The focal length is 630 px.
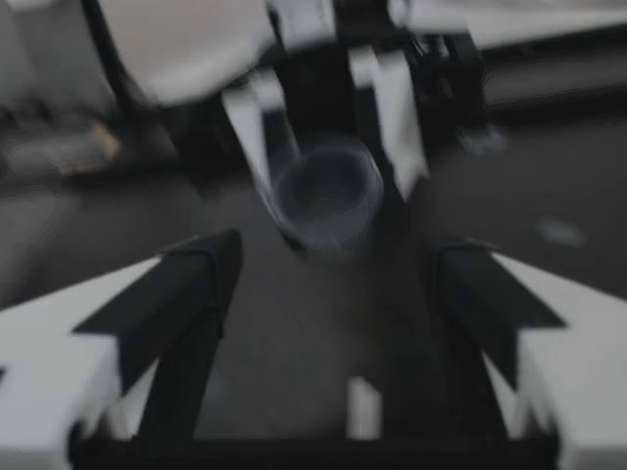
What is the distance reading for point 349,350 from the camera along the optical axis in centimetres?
43.0

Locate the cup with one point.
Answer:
[327,191]

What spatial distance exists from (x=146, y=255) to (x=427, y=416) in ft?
1.060

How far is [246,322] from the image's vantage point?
0.475 metres

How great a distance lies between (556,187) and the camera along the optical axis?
21.70 inches

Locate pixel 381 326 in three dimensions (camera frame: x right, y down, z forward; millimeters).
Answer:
(50, 59, 444)

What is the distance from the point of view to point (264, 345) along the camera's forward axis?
45.0cm

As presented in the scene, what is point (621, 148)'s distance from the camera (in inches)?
23.08

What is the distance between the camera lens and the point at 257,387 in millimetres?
416

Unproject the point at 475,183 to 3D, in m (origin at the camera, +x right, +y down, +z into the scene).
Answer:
(0.154, -0.057, 0.582)

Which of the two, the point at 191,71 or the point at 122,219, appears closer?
the point at 122,219

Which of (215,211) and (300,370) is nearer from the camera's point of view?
(300,370)

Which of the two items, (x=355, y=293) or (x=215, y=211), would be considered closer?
(x=355, y=293)

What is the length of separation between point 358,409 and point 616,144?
15.29 inches

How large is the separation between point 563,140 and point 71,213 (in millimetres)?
525

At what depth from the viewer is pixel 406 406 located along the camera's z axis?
0.380 meters

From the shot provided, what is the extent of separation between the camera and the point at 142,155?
781 mm

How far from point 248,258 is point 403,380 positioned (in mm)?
202
